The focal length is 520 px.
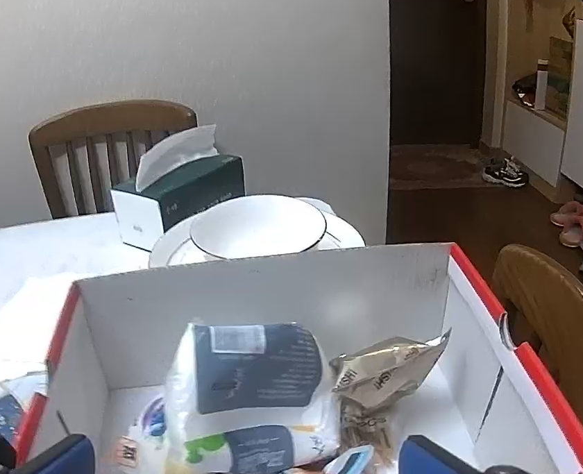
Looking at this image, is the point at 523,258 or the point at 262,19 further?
the point at 262,19

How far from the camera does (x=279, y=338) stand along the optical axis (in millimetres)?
293

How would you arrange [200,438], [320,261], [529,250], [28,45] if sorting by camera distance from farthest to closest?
[28,45], [529,250], [320,261], [200,438]

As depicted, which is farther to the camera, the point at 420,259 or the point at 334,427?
the point at 420,259

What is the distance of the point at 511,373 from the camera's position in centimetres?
27.5

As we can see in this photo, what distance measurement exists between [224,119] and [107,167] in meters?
0.33

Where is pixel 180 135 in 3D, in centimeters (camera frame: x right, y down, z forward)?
(-13.1, -12.4, 60.3)

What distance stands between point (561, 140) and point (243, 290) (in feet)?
8.25

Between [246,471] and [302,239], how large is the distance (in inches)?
8.76

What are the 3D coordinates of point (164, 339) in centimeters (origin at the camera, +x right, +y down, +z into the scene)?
(-9.6, 7.6, 37.6)

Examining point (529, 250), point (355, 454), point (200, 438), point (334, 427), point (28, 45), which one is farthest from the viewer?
point (28, 45)

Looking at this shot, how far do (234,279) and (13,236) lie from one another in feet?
1.53

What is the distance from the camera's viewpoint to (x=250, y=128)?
133.0 centimetres

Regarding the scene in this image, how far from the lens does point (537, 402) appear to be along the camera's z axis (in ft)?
0.81

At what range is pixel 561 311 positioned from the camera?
0.46 m

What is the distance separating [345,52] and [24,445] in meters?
1.23

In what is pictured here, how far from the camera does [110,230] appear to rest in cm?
65.4

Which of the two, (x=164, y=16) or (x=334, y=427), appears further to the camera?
(x=164, y=16)

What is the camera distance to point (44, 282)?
54.7cm

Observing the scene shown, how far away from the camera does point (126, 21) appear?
1.15 m

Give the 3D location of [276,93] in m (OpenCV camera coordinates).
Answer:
(-0.034, -0.371, 1.297)

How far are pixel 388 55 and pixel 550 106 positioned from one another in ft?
5.48

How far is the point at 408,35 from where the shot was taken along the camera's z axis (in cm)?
279.0
